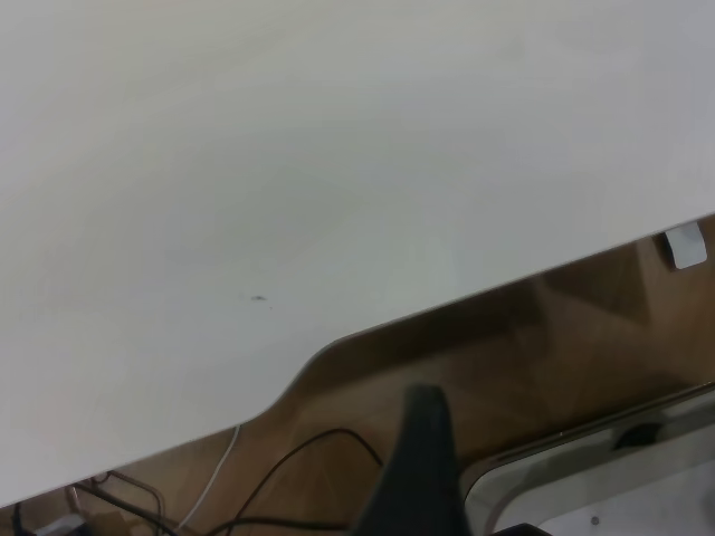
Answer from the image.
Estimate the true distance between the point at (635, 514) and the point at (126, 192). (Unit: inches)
27.5 in

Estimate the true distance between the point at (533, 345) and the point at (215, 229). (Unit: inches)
36.5 in

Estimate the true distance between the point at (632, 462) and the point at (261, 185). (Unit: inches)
26.5 in

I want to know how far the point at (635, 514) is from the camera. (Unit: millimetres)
805 mm

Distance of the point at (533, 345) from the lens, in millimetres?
1205 mm

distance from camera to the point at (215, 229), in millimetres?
371 mm

